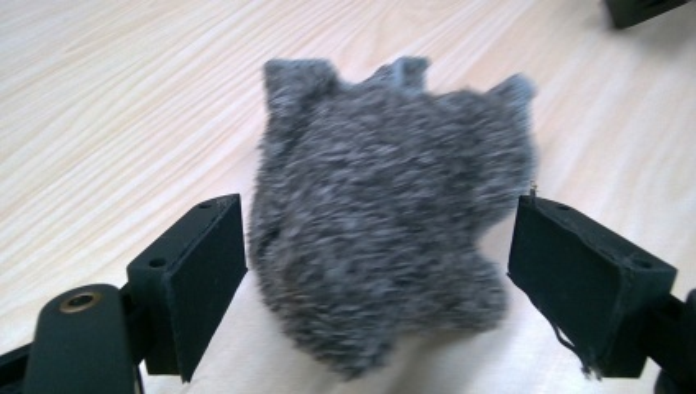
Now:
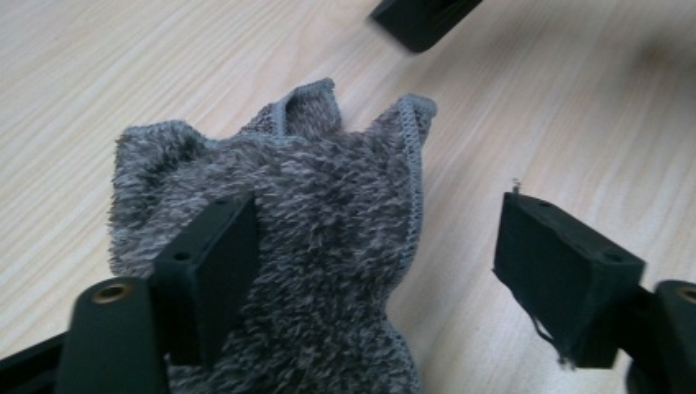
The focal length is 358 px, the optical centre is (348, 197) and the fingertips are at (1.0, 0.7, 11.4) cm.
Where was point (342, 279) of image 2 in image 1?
[458, 210]
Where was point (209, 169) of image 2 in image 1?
[357, 102]
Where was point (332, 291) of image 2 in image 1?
[446, 219]
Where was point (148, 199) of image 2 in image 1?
[300, 121]
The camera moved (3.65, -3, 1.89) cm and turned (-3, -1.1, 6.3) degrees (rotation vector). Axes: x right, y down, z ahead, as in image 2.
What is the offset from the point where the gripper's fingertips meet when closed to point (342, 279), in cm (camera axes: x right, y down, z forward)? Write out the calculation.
Same point in image 1: (458, 210)
Lens distortion: small
Without the rotation = (458, 210) rotated by (3, 1.1, -6.3) degrees = (465, 179)
Disparity in x = 465 − 342 = 123 px
Pixels from centre = 465 − 348 = 117 px
Depth = (focal length × move right − pixels from centre × move ahead) / disparity = (358 × 3.65 − 117 × 1.89) / 123 = (1306.7 − 221.13) / 123 = 1085.57 / 123 = 8.8 cm
Right of the camera = (x − centre x) × depth / focal length = (342 − 348) × 8.8 / 358 = -0.1 cm
Down from the camera = (y − centre y) × depth / focal length = (279 − 197) × 8.8 / 358 = 2.0 cm
From the fingertips = (right, down, depth) − fingertips = (-0.1, 2.0, 8.8) − (1.0, 0.7, 11.4) = (-1.1, 1.3, -2.6) cm
Would the fingertips close on that exact spot? maybe
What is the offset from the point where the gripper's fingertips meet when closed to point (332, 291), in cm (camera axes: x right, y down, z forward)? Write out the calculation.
Same point in image 1: (446, 219)
Lens distortion: small
Without the rotation = (446, 219) rotated by (3, 1.1, -6.3) degrees = (454, 189)
Disparity in x = 454 − 332 = 122 px
Pixels from centre = 454 − 348 = 106 px
Depth = (focal length × move right − pixels from centre × move ahead) / disparity = (358 × 3.65 − 106 × 1.89) / 122 = (1306.7 − 200.34) / 122 = 1106.36 / 122 = 9.1 cm
Right of the camera = (x − centre x) × depth / focal length = (332 − 348) × 9.1 / 358 = -0.4 cm
Down from the camera = (y − centre y) × depth / focal length = (291 − 197) × 9.1 / 358 = 2.4 cm
From the fingertips = (right, down, depth) − fingertips = (-0.4, 2.4, 9.1) − (1.0, 0.7, 11.4) = (-1.4, 1.7, -2.3) cm
Would the fingertips close on that exact spot? maybe
